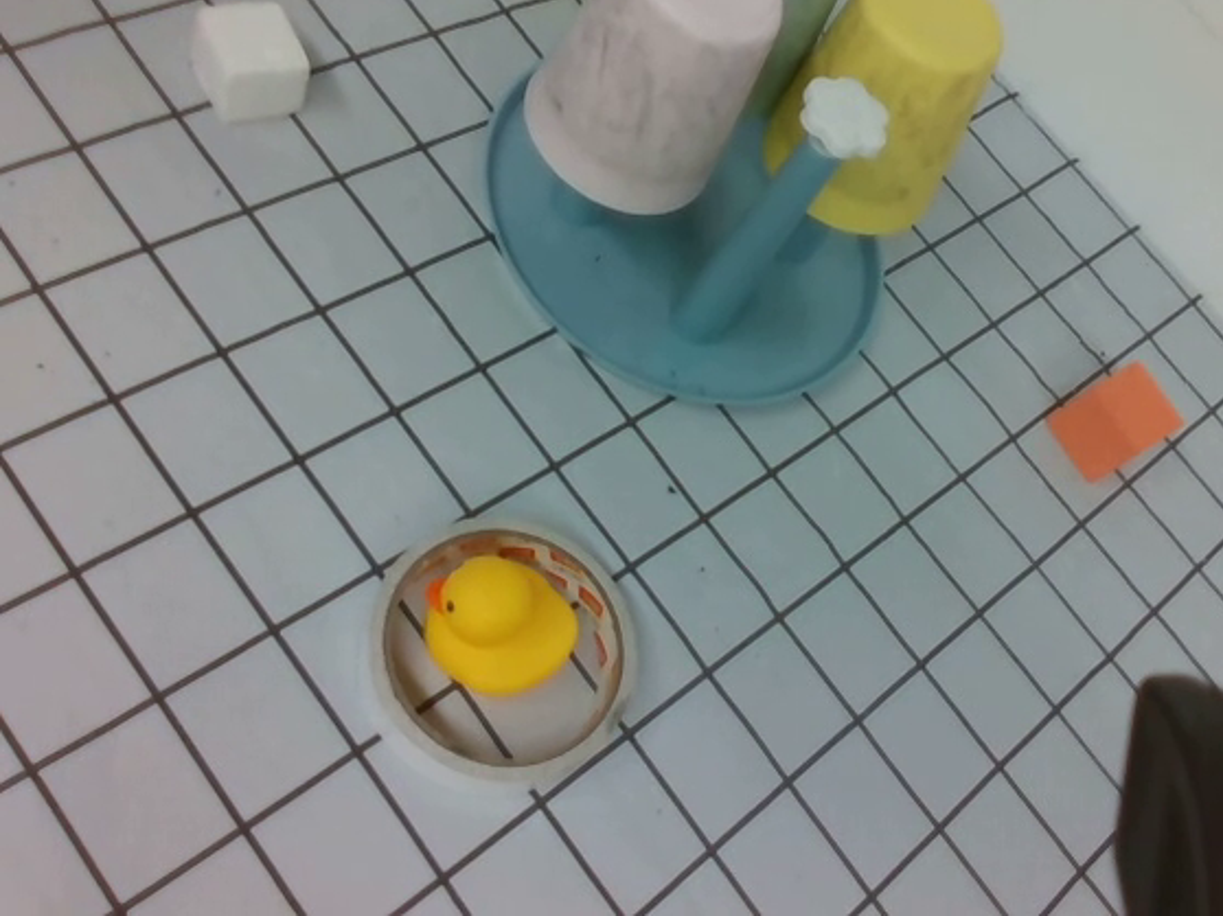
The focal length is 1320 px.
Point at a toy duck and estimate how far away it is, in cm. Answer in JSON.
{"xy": [498, 632], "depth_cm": 42.9}
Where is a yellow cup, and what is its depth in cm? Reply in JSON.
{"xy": [917, 33], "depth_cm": 48.1}
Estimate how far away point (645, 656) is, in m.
0.486
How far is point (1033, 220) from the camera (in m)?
0.685
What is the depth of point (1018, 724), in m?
0.537
